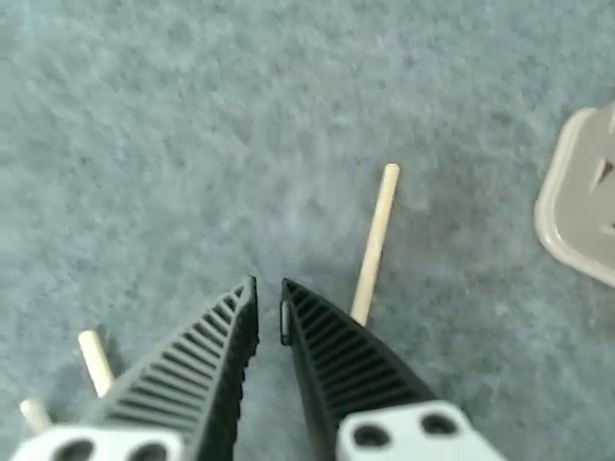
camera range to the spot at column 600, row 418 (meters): 0.170
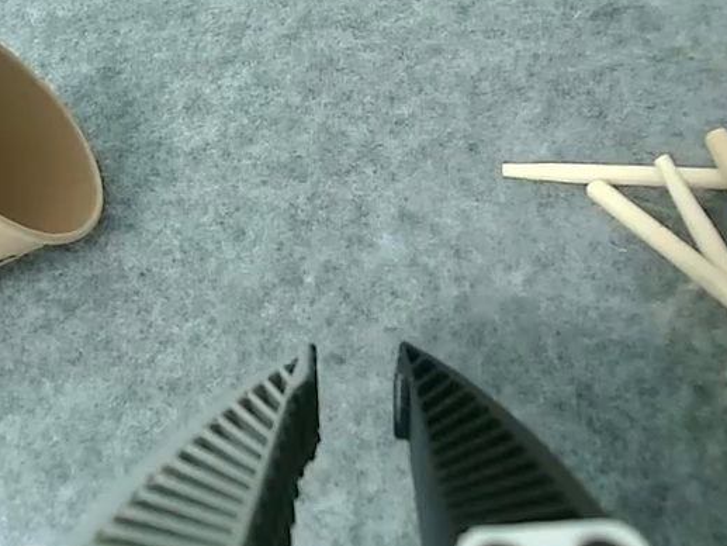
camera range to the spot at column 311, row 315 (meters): 0.183
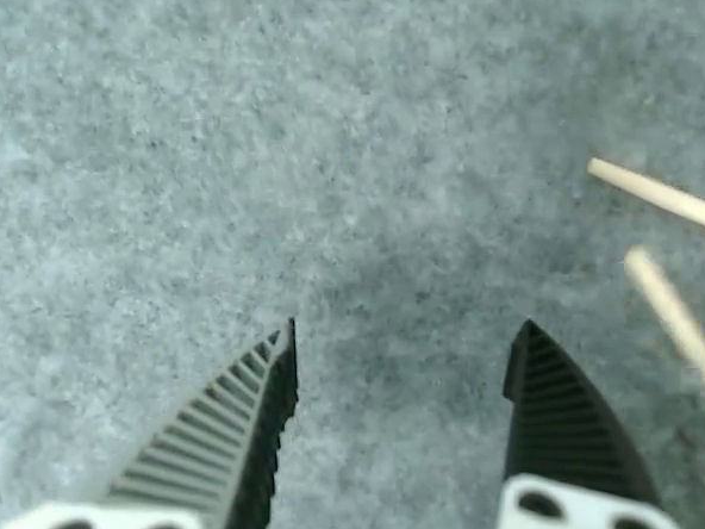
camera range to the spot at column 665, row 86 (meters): 0.151
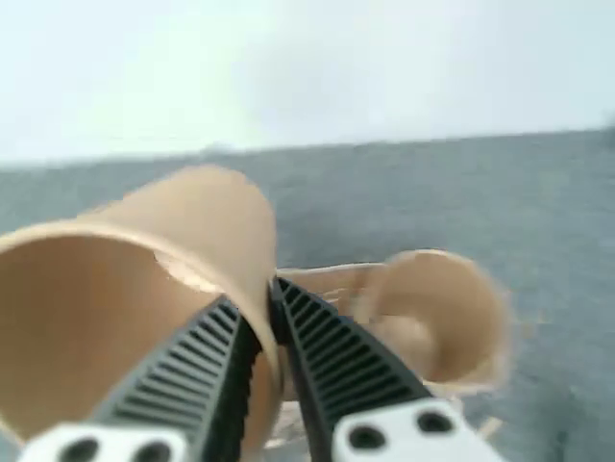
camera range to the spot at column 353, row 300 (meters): 0.364
